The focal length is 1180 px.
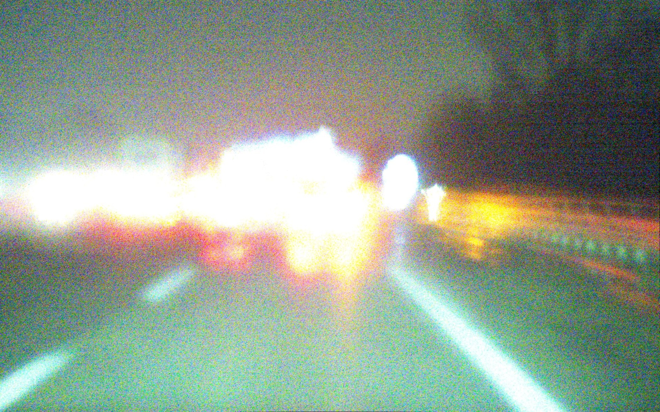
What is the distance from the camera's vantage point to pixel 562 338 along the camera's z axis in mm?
12460

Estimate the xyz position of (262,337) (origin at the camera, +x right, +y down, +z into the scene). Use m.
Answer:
(-0.67, 1.40, 12.16)

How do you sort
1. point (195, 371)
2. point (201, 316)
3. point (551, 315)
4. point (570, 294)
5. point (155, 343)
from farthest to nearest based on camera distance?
point (570, 294) > point (551, 315) > point (201, 316) > point (155, 343) > point (195, 371)

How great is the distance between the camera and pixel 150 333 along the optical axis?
12.3 m

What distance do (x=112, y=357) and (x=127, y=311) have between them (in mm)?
3499

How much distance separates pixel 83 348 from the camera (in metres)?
11.2

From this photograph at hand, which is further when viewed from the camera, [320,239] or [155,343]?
[320,239]

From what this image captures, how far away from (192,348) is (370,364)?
72.1 inches

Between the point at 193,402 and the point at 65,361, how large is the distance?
2.09m

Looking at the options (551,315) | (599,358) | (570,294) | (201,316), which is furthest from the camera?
(570,294)

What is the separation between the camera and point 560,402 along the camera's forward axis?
841 centimetres

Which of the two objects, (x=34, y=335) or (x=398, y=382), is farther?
(x=34, y=335)

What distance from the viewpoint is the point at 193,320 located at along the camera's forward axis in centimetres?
1415

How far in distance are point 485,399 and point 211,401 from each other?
203 centimetres

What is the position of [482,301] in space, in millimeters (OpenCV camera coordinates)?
(2138, 1365, 16247)

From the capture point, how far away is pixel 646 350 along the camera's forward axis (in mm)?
11706

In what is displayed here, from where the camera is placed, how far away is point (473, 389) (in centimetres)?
907

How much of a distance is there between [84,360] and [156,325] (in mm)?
2886

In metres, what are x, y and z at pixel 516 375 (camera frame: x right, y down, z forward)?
(1.56, 1.43, 9.77)

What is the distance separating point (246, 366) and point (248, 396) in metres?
1.38

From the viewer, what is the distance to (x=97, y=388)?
8.95 metres

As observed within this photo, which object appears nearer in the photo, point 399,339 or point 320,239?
point 399,339

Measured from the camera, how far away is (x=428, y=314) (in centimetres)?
1459
